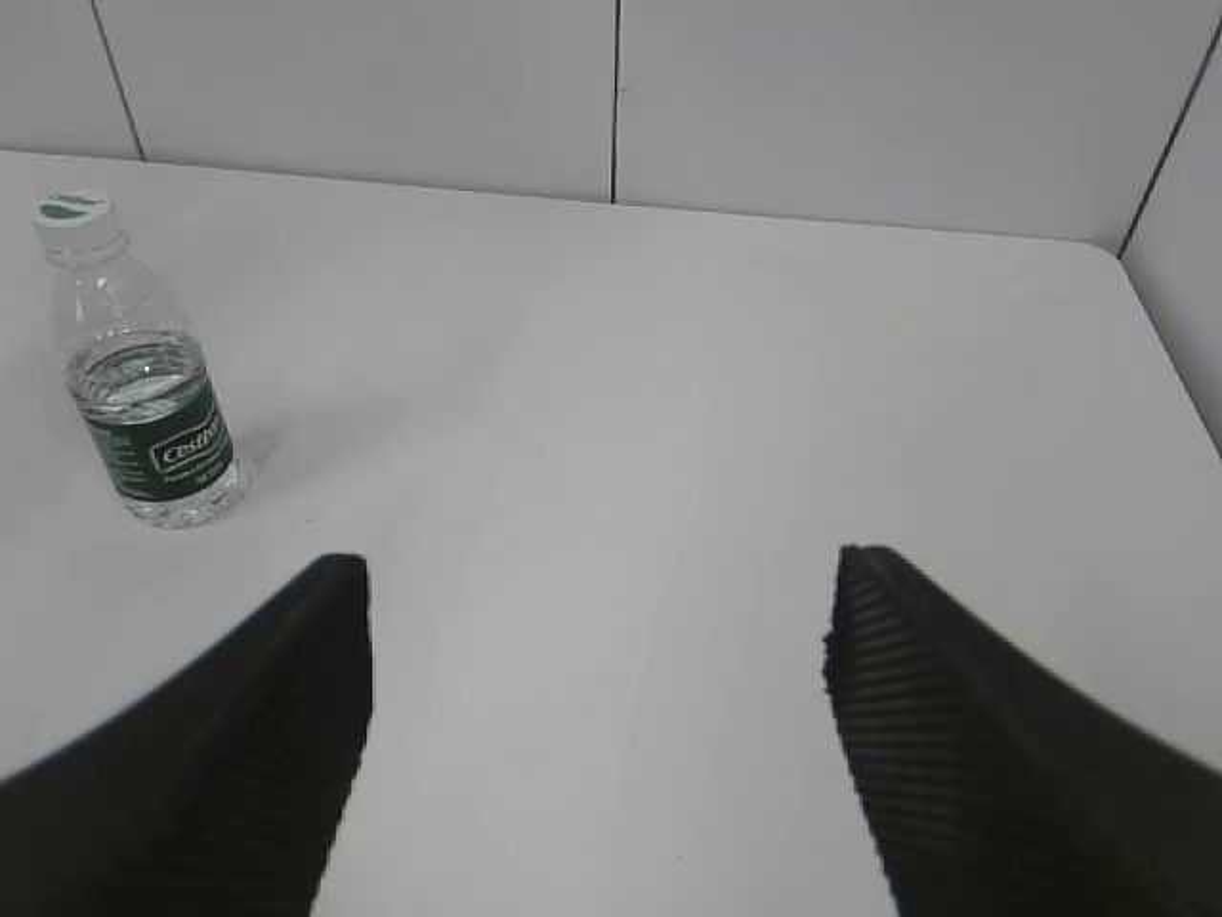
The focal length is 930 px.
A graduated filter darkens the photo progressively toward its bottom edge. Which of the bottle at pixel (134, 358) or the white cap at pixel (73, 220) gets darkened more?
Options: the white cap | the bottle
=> the bottle
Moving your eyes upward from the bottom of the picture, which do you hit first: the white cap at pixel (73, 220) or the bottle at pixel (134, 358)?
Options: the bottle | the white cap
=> the bottle
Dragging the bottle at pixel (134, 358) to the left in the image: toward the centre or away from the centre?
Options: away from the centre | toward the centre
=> away from the centre
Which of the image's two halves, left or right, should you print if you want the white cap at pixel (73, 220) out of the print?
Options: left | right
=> right
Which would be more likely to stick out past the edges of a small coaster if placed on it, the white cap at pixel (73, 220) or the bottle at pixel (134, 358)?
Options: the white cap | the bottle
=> the bottle
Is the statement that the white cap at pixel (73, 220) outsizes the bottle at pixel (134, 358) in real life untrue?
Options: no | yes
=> yes
